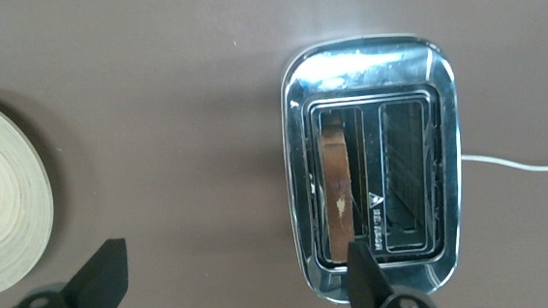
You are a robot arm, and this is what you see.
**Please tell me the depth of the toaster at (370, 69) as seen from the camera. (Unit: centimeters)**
I'd say 31.9 cm.

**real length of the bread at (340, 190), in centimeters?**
Best guess, 13.1 cm.

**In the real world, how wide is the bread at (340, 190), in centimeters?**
Something like 2.2 cm.

